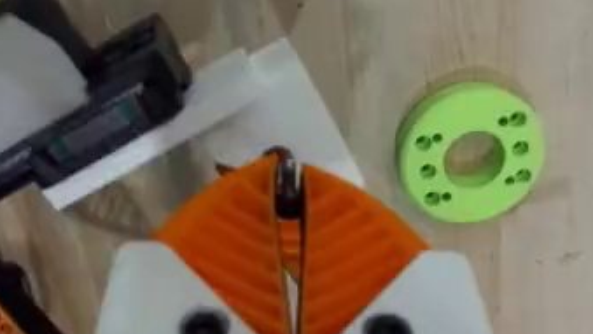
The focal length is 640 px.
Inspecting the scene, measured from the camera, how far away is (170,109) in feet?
0.600

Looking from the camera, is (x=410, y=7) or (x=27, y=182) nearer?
(x=27, y=182)

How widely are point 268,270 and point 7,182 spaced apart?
0.315 feet

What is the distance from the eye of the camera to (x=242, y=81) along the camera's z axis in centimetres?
19.0

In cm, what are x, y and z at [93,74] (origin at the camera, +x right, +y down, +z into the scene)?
(-6.0, -2.7, 18.7)

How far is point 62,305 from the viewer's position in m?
0.427

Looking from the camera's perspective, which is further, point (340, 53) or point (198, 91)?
point (340, 53)

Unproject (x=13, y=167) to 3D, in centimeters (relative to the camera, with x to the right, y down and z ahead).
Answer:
(-8.2, 0.0, 18.2)

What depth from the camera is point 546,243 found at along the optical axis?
442 millimetres

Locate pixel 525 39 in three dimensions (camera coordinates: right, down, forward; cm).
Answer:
(13.5, -7.6, 38.1)

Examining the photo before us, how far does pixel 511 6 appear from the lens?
14.66 inches

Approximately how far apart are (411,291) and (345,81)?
0.266m

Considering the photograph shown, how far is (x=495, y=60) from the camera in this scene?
1.261 feet

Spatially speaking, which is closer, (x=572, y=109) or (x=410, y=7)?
(x=410, y=7)

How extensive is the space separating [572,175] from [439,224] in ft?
0.299

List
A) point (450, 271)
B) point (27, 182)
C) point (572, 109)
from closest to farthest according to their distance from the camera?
point (450, 271), point (27, 182), point (572, 109)

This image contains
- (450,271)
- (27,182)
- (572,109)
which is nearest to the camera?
(450,271)

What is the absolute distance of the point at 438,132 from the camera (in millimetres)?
379

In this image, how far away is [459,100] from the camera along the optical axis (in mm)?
373

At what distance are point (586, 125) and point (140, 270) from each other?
353mm

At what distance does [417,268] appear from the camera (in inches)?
5.21

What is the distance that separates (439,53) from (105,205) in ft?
0.737
